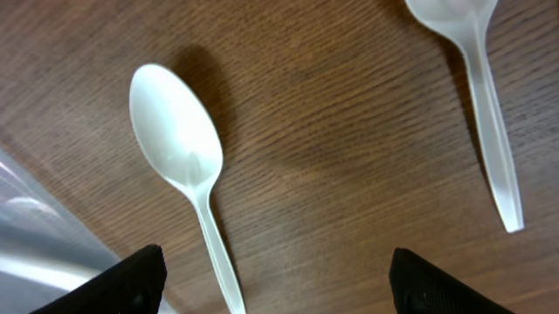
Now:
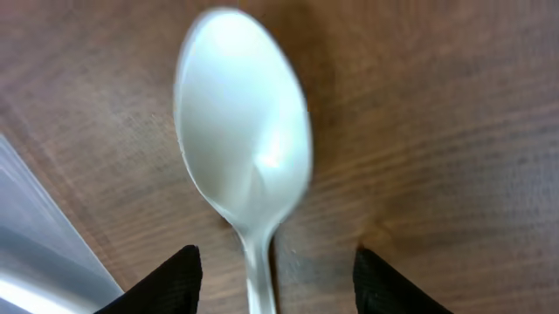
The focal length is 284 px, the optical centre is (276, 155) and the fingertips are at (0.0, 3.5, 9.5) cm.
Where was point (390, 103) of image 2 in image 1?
[267, 100]
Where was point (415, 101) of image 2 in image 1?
[282, 97]
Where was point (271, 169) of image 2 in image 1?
[200, 152]
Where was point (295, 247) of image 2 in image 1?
[230, 203]
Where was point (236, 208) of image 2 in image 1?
[184, 181]
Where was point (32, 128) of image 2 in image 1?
[32, 150]
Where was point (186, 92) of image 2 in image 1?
[138, 112]
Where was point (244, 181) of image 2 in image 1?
[185, 163]
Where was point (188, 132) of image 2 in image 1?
[144, 136]
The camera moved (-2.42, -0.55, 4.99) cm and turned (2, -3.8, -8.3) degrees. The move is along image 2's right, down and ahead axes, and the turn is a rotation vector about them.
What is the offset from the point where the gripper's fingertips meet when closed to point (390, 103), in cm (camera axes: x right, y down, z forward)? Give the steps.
In image 1: (267, 100)
Lens distortion: small
With the camera's turn undone = (267, 100) rotated by (-2, 3.8, 8.3) degrees = (293, 111)
Disparity in x = 293 - 390 = -97 px
Pixels from centre = 293 - 276 = 17 px
Depth = (focal length * move right - pixels from centre * move ahead) / disparity = (284 * (-2.42) - 17 * 4.99) / (-97) = (-687.28 - 84.83) / (-97) = -772.11 / (-97) = 8.0 cm
Right of the camera = (x - centre x) * depth / focal length = (390 - 276) * 8.0 / 284 = 3.2 cm
Down from the camera = (y - centre y) * depth / focal length = (103 - 155) * 8.0 / 284 = -1.5 cm
Offset = (right, down, depth) - fingertips = (3.2, -1.5, 8.0) - (0.0, 3.5, 9.5) = (3.2, -5.0, -1.5) cm
If I closed now, would that point be between the fingertips? no
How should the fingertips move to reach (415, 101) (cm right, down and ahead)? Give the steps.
In image 1: (282, 97)
Lens distortion: small
With the camera's turn undone = (282, 97) rotated by (-2, 3.8, 8.3) degrees = (308, 110)
Disparity in x = 308 - 415 = -107 px
Pixels from centre = 308 - 276 = 32 px
Depth = (focal length * move right - pixels from centre * move ahead) / disparity = (284 * (-2.42) - 32 * 4.99) / (-107) = (-687.28 - 159.68) / (-107) = -846.96 / (-107) = 7.9 cm
Right of the camera = (x - centre x) * depth / focal length = (415 - 276) * 7.9 / 284 = 3.9 cm
Down from the camera = (y - centre y) * depth / focal length = (101 - 155) * 7.9 / 284 = -1.5 cm
Offset = (right, down, depth) - fingertips = (3.9, -1.5, 7.9) - (0.0, 3.5, 9.5) = (3.9, -5.0, -1.6) cm
If I closed now, would that point be between the fingertips? no
